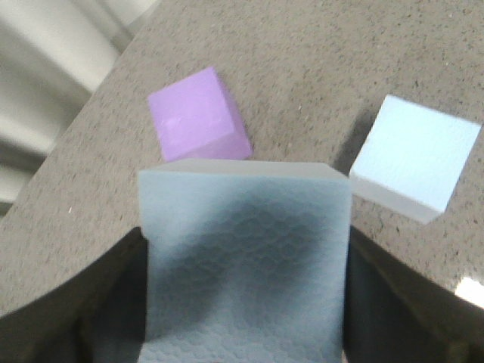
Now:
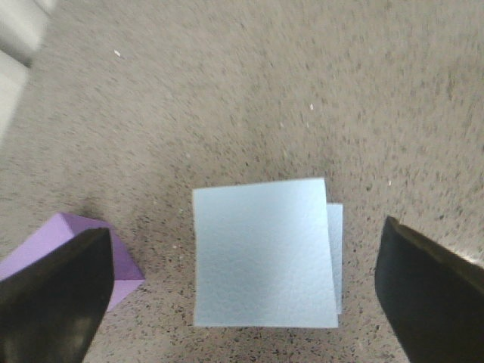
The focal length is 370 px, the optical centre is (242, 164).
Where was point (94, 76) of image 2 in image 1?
out of view
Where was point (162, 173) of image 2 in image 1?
[292, 70]
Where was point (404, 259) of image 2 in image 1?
on the gripper
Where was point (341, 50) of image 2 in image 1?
out of view
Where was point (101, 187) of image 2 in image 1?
[234, 67]
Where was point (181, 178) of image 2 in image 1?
[309, 79]
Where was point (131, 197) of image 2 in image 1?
[258, 83]
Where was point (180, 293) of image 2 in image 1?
hidden
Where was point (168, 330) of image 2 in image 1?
hidden
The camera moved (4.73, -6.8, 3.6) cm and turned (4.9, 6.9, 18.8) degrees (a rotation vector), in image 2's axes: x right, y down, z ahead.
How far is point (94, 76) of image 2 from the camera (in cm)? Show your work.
In image 1: out of view, so can't triangulate
Estimated depth ~ 35.8 cm
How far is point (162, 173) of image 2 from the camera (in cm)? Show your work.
In image 1: (292, 70)
Lens distortion: small
Corrected for the turn = (292, 70) rotated by (-4.9, -6.9, -18.8) degrees = (220, 99)
Parallax in y = 99 - 173 = -74 px
Pixels from centre = 99 - 164 = -65 px
Depth = (focal length * move down - pixels from centre * move ahead) / parallax = (370 * (-6.8) - (-65) * 3.6) / (-74) = (-2516 - (-234)) / (-74) = -2282 / (-74) = 30.8 cm
